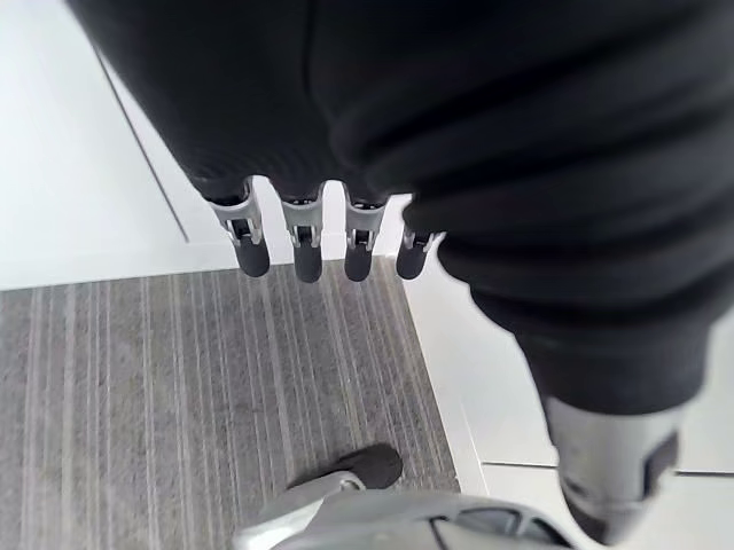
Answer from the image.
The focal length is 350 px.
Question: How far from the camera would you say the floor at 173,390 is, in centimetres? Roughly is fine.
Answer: The floor at 173,390 sits about 51 centimetres away.

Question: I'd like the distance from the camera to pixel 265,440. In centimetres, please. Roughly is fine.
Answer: Approximately 52 centimetres.

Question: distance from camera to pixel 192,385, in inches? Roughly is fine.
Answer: Close to 20 inches.

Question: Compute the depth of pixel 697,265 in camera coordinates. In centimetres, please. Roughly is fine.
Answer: It's about 6 centimetres away.

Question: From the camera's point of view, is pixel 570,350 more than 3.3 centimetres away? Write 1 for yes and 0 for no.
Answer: 1

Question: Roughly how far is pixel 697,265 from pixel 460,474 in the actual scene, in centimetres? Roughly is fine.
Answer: I'd say 60 centimetres.

